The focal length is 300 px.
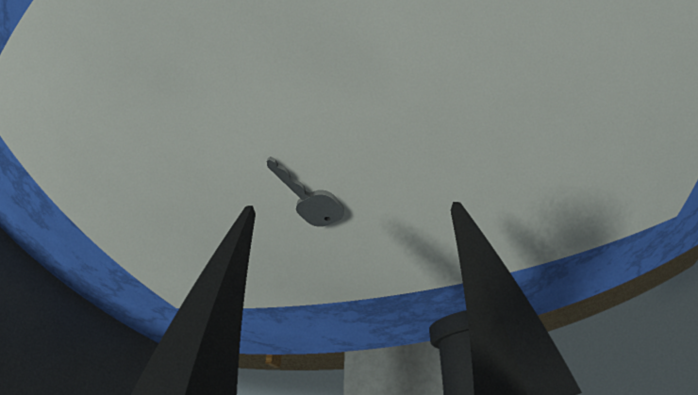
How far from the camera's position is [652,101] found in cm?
11.3

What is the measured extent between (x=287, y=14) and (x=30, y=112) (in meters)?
0.198

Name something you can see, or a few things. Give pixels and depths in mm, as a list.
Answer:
- key [312,203]: 173 mm

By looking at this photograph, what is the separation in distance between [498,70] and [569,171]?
92mm

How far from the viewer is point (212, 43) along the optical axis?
4.31 inches

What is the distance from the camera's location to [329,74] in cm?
12.2

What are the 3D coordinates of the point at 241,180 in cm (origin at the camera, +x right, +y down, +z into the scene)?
(-6.1, -1.0, 16.7)

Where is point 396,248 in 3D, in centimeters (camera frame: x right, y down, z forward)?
(3.4, 3.6, 21.1)

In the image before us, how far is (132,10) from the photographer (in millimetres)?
93

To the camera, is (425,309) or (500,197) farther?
(425,309)

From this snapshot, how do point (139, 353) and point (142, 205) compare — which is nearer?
point (142, 205)

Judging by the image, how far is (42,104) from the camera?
119mm

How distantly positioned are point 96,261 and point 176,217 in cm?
19.0

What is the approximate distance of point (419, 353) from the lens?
1.735m

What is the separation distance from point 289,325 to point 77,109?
0.996ft

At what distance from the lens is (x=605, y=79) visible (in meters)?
0.111

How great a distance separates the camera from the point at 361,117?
13.7cm
